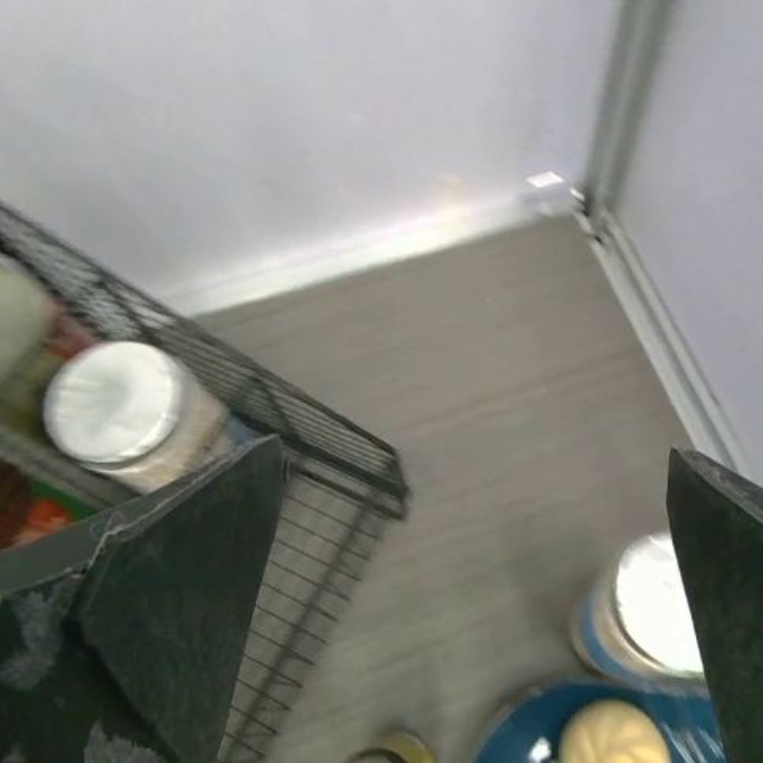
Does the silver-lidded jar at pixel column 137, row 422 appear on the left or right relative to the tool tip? left
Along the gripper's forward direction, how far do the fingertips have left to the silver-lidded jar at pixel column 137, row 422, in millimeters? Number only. 90
